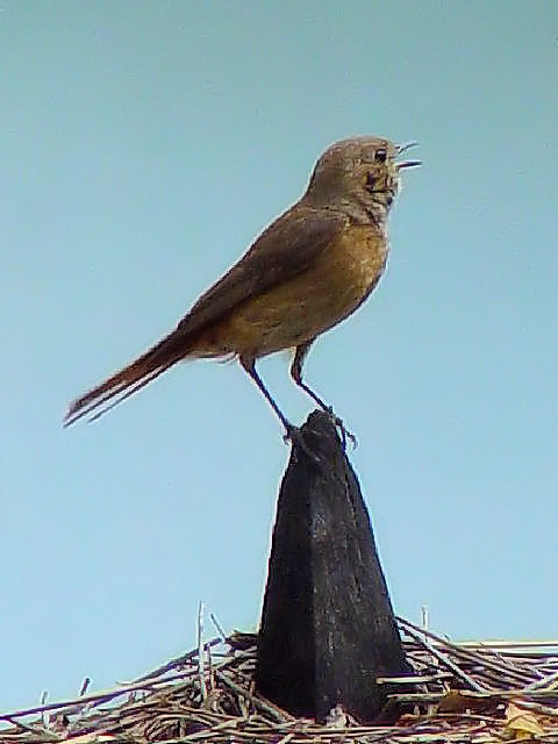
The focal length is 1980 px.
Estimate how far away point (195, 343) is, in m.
0.719
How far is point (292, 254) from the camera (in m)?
0.702
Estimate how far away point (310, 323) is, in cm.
71.3
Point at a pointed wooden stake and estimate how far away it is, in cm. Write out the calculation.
Location: (326, 591)
Edges: (316, 412), (323, 719)
Apparent size = √((323 − 316)² + (719 − 412)²) = 307 px
Physical size ≈ 10.0 cm
Depth = focal length × physical size ÷ apparent size = 1980 × 10.0 ÷ 307 = 64.5 cm
